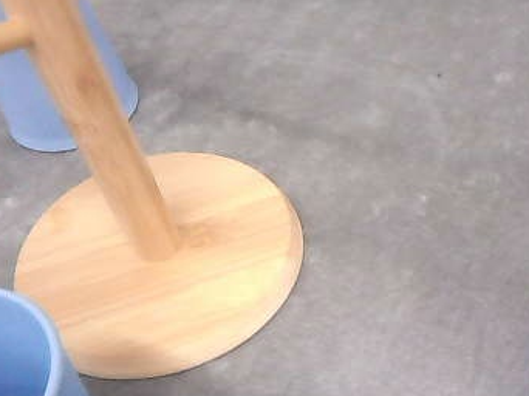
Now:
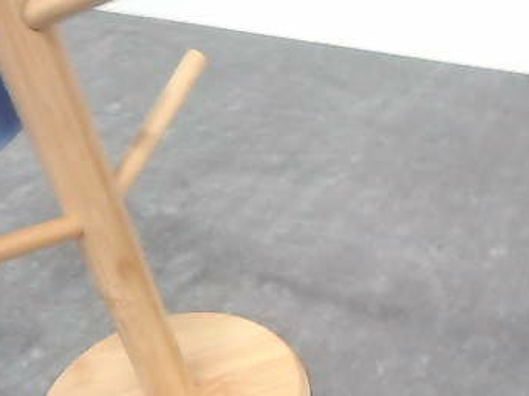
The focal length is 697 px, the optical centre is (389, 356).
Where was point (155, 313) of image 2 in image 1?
[127, 142]
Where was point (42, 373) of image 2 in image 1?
[17, 223]
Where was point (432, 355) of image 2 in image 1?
[431, 192]
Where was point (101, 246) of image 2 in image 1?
[52, 59]
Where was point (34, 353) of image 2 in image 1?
[8, 203]
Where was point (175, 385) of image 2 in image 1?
[155, 228]
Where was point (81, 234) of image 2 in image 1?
[31, 42]
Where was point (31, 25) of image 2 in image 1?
out of view
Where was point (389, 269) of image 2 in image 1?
[383, 102]
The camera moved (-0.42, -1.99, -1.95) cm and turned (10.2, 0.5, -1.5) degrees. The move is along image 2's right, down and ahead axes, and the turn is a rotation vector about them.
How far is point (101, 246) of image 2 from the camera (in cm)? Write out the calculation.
Same point in image 1: (52, 59)
Lens distortion: small
Without the rotation = (52, 59) rotated by (-10.2, -0.5, 1.5) degrees = (70, 188)
Disparity in y = 188 − 246 = -58 px
Pixels from centre = 188 − 356 = -168 px
Depth = (focal length × move down − pixels from centre × move ahead) ÷ disparity = (697 × (-1.99) − (-168) × (-1.95)) ÷ (-58) = (-1387.03 − 327.6) ÷ (-58) = -1714.63 ÷ (-58) = 29.6 cm
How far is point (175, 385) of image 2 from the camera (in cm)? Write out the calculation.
Same point in image 1: (155, 228)
Lens distortion: small
Without the rotation = (155, 228) rotated by (-10.2, -0.5, 1.5) degrees = (154, 347)
Disparity in y = 347 − 385 = -38 px
Pixels from centre = 347 − 356 = -9 px
Depth = (focal length × move down − pixels from centre × move ahead) ÷ disparity = (697 × (-1.99) − (-9) × (-1.95)) ÷ (-38) = (-1387.03 − 17.55) ÷ (-38) = -1404.58 ÷ (-38) = 37.0 cm
